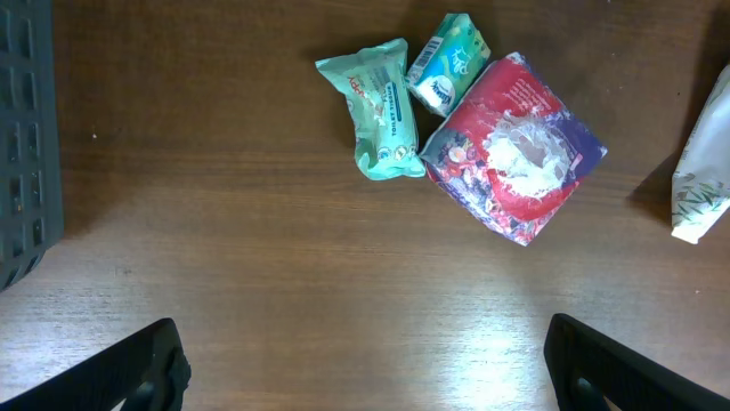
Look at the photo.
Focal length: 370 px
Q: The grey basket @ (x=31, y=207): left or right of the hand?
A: Left.
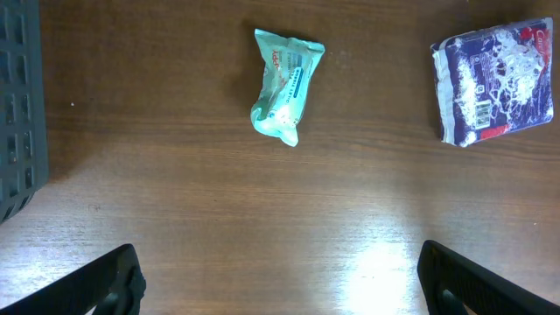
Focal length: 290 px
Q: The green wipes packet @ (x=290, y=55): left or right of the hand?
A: Right.
